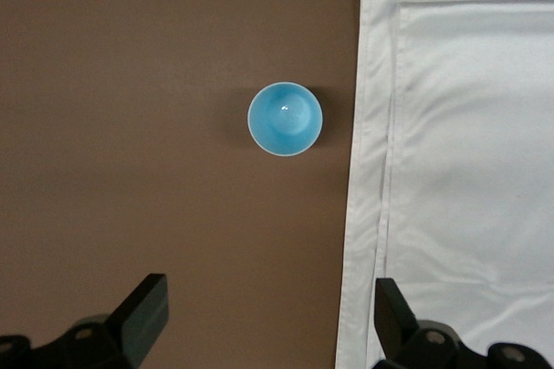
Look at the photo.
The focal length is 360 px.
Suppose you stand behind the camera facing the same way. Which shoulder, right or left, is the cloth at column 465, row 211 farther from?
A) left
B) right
A
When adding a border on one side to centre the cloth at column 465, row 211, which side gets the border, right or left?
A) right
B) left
A
